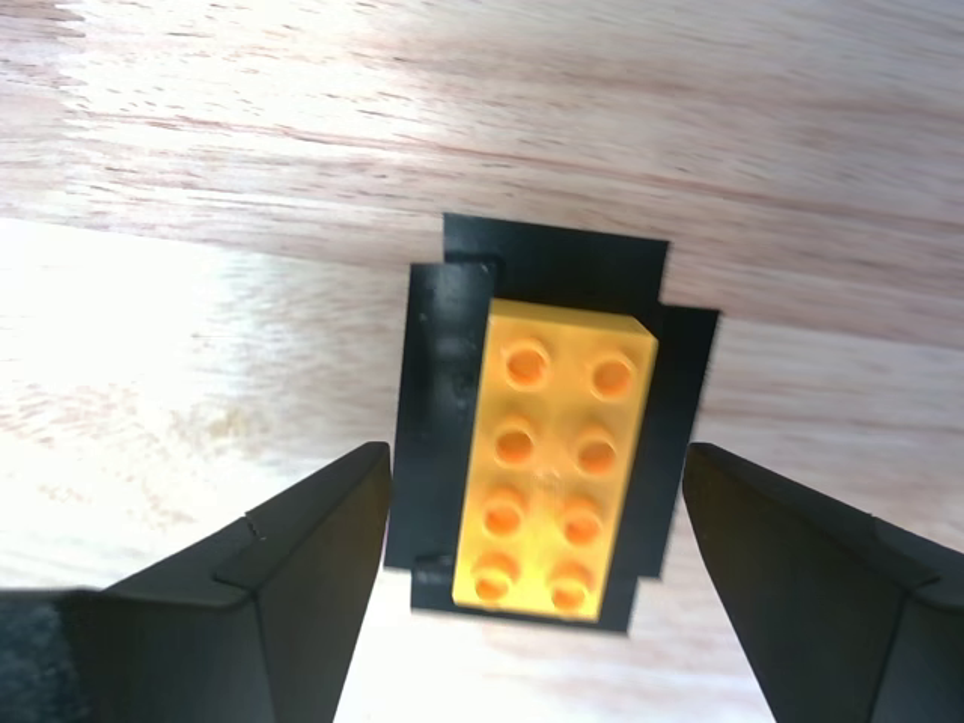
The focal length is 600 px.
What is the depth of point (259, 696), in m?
0.058
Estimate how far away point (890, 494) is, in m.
0.144
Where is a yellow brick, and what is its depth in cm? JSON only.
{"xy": [564, 384], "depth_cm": 11.7}
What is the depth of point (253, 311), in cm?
13.6
